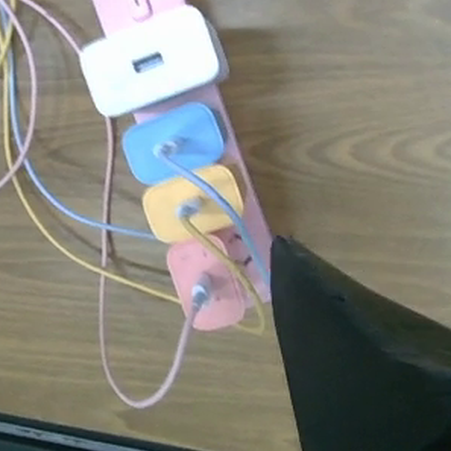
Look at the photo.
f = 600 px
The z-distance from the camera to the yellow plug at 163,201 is 10.4 inches.
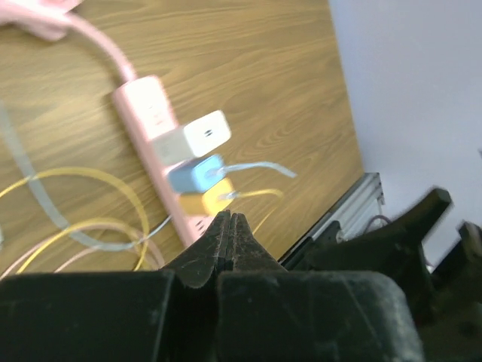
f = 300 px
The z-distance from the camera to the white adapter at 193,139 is 10.6 inches.
